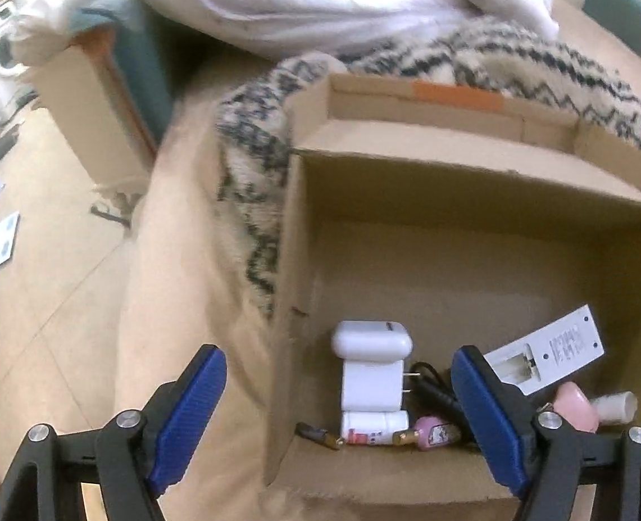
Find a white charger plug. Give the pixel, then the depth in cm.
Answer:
(371, 378), 22.9 cm

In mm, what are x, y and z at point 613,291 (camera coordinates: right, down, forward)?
(262, 30, 228)

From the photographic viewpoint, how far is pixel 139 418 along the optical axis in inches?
2.84

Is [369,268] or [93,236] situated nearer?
[369,268]

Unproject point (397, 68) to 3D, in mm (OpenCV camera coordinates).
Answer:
(88, -226, 356)

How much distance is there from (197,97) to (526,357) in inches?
21.14

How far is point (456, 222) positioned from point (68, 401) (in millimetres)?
989

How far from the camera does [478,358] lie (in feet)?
0.324

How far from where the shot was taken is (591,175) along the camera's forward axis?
20.4cm

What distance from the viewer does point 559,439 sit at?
58 mm

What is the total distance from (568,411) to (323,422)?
0.195 m

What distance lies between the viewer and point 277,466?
17.0cm

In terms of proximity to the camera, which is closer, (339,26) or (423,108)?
(423,108)

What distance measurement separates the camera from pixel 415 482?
16.5 centimetres

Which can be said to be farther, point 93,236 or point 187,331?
point 93,236

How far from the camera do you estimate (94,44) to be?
0.288 m

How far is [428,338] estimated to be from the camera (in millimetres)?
256

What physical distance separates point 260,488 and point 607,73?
66.4 centimetres
